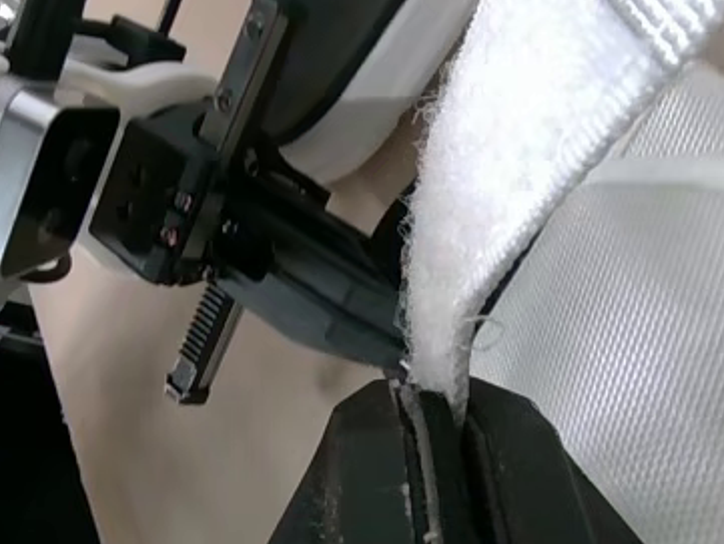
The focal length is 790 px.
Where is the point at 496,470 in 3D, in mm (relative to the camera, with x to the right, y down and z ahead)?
(12, 17, 68)

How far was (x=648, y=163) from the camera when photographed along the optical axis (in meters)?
0.19

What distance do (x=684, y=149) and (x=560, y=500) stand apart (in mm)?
140

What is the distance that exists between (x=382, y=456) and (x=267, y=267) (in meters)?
0.14

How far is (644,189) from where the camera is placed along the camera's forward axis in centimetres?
18.5

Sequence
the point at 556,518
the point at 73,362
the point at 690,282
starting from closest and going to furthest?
the point at 556,518
the point at 690,282
the point at 73,362

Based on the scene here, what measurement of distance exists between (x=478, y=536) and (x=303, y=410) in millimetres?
203

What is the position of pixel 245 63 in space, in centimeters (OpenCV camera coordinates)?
(-2.9, -5.1, 19.8)

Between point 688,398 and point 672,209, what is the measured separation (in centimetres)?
4.6

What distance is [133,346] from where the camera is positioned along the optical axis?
0.36 m

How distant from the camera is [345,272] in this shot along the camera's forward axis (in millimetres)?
195

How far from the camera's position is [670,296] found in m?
0.17

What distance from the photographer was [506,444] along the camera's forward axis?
0.233ft

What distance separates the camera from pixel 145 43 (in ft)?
0.78

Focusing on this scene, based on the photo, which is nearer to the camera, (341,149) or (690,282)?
(690,282)

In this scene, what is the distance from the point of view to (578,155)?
0.06 metres

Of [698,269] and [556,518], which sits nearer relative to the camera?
[556,518]

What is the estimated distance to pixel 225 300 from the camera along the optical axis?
0.22 meters

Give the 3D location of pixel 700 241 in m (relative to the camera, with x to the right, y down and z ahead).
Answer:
(0.073, -0.006, 0.170)

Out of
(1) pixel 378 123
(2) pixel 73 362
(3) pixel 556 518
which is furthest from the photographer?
(2) pixel 73 362

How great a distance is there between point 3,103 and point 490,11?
0.402 feet

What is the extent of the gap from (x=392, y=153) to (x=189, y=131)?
8.5cm

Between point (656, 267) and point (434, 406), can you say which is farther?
point (656, 267)
